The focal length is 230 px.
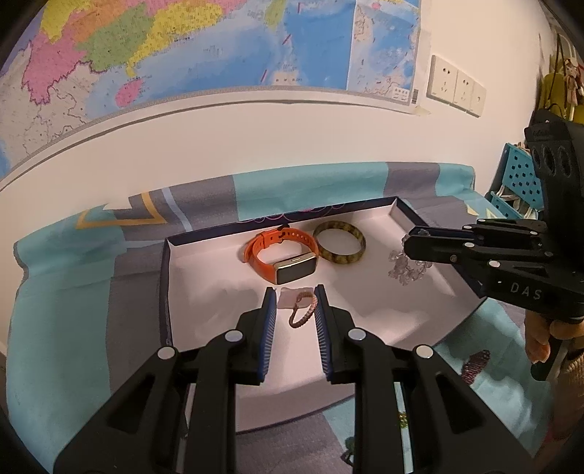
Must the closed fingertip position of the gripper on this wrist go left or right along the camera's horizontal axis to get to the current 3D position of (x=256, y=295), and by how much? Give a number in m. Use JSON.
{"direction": "left", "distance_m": 0.034}

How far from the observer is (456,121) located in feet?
1.17

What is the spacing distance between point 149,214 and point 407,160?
444 mm

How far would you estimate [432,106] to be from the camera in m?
0.32

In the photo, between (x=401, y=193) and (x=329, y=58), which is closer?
(x=329, y=58)

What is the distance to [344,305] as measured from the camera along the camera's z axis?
197mm

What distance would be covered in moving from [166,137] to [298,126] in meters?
0.17

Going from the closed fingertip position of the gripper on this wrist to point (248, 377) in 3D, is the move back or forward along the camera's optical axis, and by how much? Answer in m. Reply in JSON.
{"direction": "back", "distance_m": 0.064}

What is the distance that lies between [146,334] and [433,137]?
553mm

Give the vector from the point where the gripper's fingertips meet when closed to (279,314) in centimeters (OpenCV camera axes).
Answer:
(-1.3, 3.4, 5.6)

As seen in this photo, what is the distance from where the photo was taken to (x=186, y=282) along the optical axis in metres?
0.20

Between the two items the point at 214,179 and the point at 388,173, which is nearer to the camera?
the point at 214,179

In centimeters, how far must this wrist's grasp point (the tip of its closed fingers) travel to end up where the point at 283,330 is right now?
6.4

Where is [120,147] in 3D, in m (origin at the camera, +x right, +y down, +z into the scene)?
(-0.211, -0.108, 0.197)

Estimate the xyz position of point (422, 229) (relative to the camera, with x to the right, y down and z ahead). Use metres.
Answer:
(0.098, -0.005, 0.152)

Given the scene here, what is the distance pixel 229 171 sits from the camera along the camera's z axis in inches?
10.93

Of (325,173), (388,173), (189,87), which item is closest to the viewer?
(189,87)

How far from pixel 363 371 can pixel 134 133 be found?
11.82 inches

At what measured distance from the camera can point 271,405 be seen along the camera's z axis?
0.418 ft

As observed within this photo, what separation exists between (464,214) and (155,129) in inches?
20.08

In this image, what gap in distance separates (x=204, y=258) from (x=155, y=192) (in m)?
0.12

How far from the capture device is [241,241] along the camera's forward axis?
23.8 centimetres

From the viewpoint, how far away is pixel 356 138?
314 mm

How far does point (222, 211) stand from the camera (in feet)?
0.94

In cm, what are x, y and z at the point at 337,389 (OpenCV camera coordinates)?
(3.3, 11.7, 13.9)

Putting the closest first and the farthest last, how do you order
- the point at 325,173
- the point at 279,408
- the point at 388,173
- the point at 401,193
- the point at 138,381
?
the point at 138,381
the point at 279,408
the point at 325,173
the point at 388,173
the point at 401,193

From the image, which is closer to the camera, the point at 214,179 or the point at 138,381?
the point at 138,381
